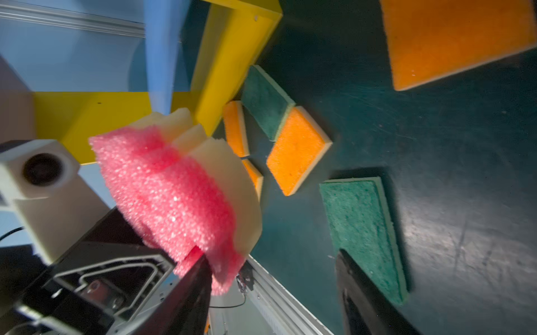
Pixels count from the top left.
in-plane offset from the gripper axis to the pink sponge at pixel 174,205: 1.7 in left, then 1.1 in up
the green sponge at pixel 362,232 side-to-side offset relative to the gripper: 3.9 in right
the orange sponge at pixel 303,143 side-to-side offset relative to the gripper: 1.8 in right
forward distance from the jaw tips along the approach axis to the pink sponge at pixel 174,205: 0.3 in
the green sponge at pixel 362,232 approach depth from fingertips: 3.2 in
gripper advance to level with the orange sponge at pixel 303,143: 6.6 in
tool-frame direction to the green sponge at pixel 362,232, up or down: down
